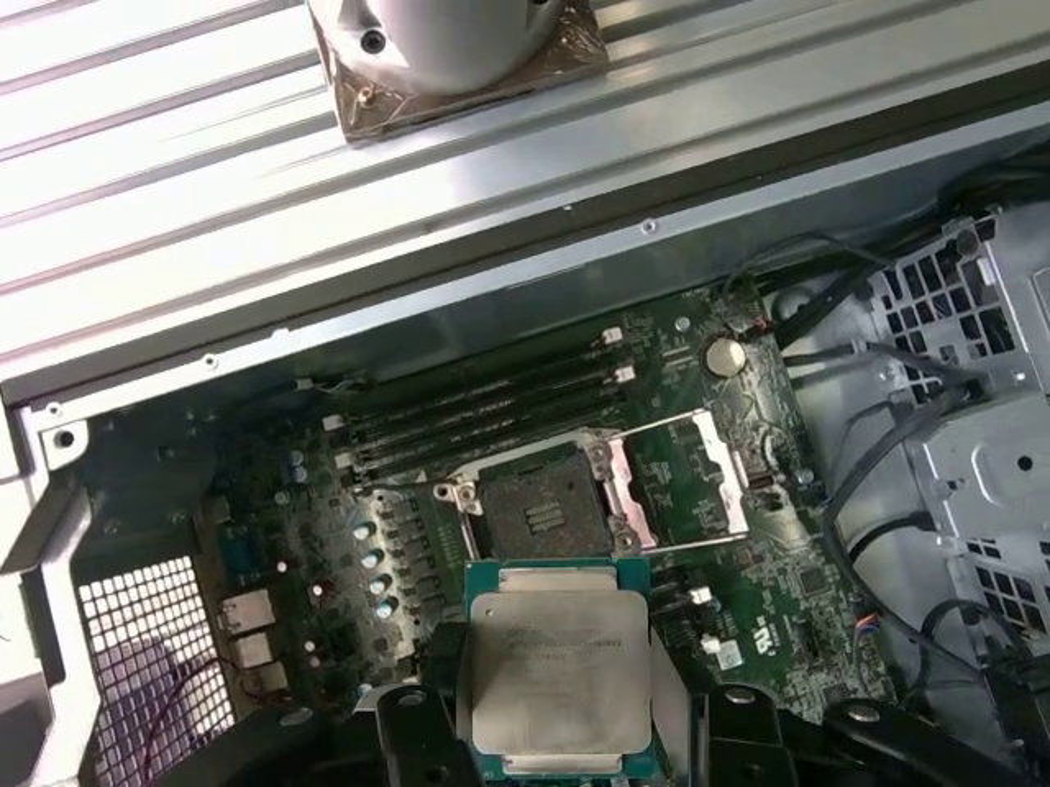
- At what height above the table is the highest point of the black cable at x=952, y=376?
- 2.9 inches
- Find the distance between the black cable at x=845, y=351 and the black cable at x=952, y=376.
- 2.5 inches
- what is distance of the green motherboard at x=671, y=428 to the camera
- 13.3 inches
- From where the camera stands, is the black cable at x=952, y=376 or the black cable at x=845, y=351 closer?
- the black cable at x=952, y=376
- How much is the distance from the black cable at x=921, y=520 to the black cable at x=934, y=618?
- 1.9 inches
